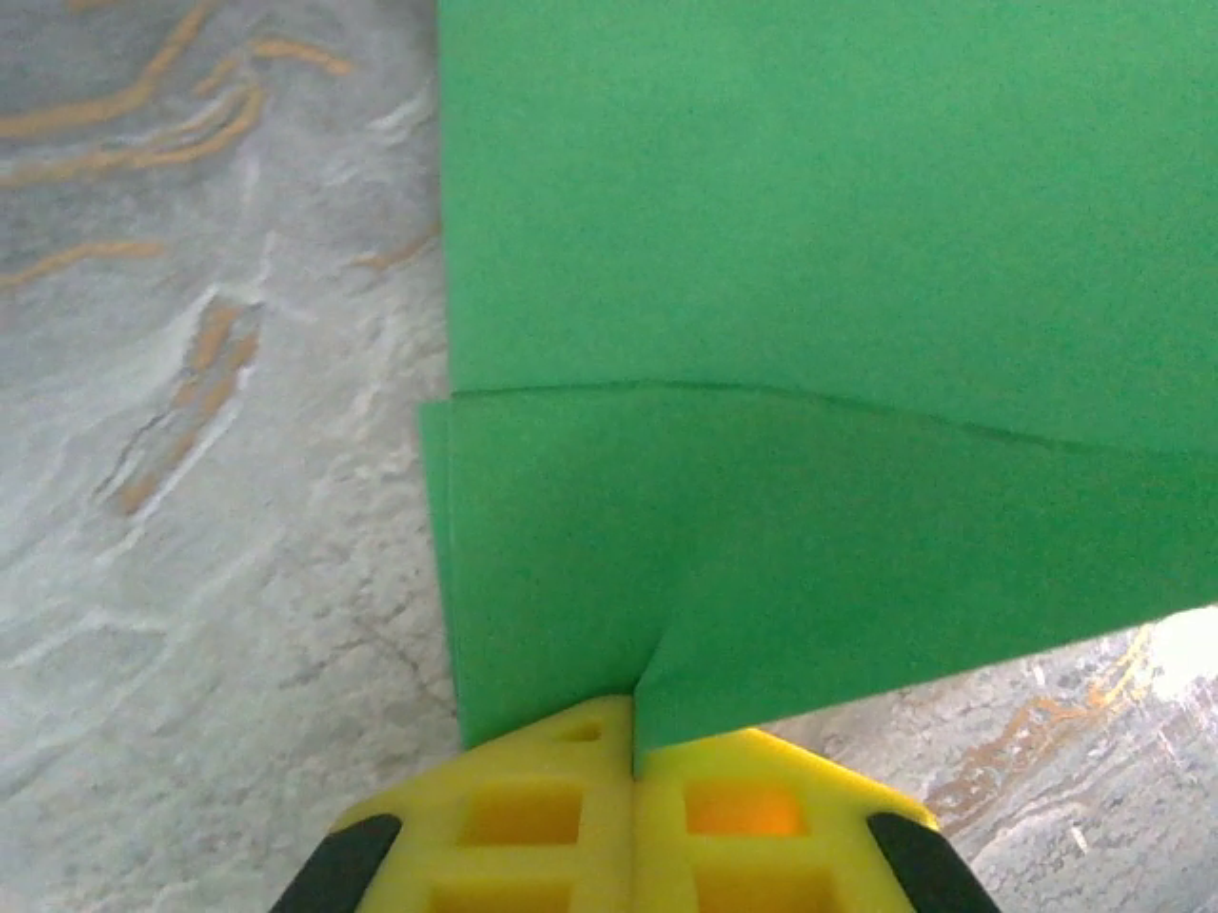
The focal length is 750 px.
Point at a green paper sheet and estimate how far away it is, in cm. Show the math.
Pixel: (733, 556)
Endpoints: (822, 400), (822, 704)
Apparent span = 704 - 400 = 304 px
Physical span ~ 4.2 cm
Distance from the camera = focal length * physical span / apparent span = 750 * 4.2 / 304 = 10.4 cm
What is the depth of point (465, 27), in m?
0.07
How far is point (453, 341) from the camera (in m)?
0.08
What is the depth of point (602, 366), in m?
0.09
